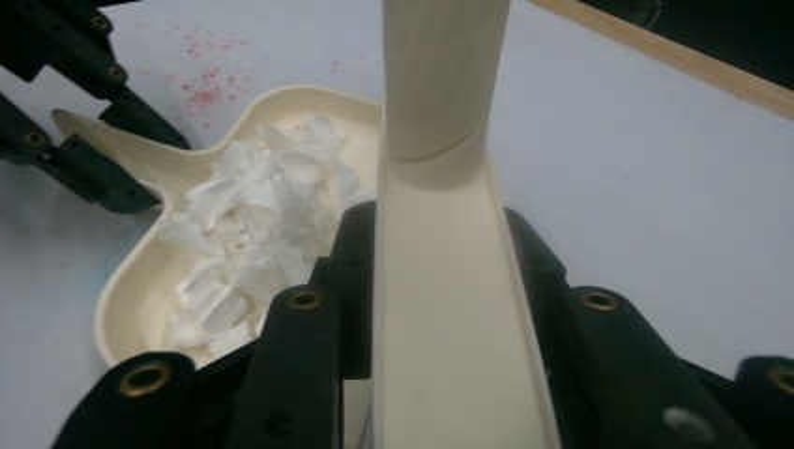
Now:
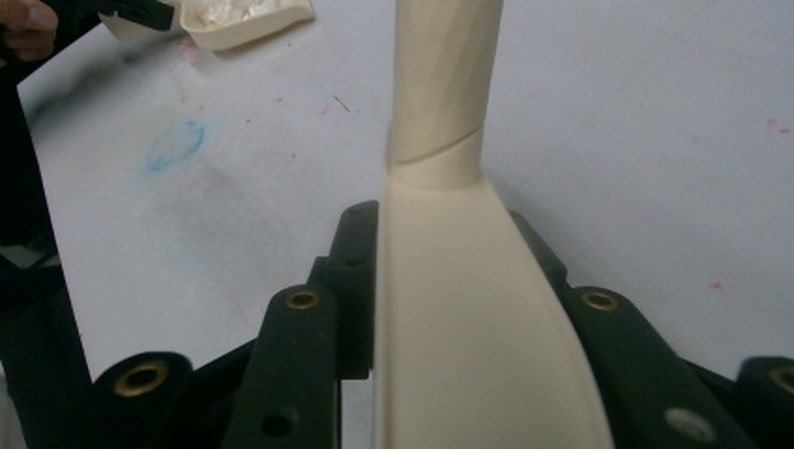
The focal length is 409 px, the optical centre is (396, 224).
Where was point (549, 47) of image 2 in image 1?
[716, 282]
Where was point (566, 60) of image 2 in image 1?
[745, 309]
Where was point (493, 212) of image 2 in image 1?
moved
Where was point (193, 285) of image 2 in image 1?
out of view
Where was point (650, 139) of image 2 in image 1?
out of view
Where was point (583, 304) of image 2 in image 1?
on the gripper
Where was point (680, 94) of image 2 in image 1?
out of view
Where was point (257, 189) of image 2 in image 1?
hidden
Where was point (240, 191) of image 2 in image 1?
hidden
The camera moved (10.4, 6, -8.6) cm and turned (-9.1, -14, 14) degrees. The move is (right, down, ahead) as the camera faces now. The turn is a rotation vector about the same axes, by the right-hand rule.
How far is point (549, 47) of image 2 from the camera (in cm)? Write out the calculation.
Match in image 1: (716, 282)
Lens distortion: small
Corrected for the turn = (716, 282) rotated by (9.1, 14, -14) degrees = (920, 108)
Disparity in x = 920 - 549 = 371 px
Pixels from centre = 920 - 396 = 524 px
Depth = (focal length × move right - pixels from centre × move ahead) / disparity = (409 × 10.4 - 524 × (-8.6)) / 371 = (4253.6 - (-4506.4)) / 371 = 8760 / 371 = 23.6 cm
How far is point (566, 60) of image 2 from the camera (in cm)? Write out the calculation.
Match in image 1: (745, 309)
Lens distortion: small
Corrected for the turn = (745, 309) rotated by (9.1, 14, -14) degrees = (972, 132)
Disparity in x = 972 - 566 = 406 px
Pixels from centre = 972 - 396 = 576 px
Depth = (focal length × move right - pixels from centre × move ahead) / disparity = (409 × 10.4 - 576 × (-8.6)) / 406 = (4253.6 - (-4953.6)) / 406 = 9207.2 / 406 = 22.7 cm
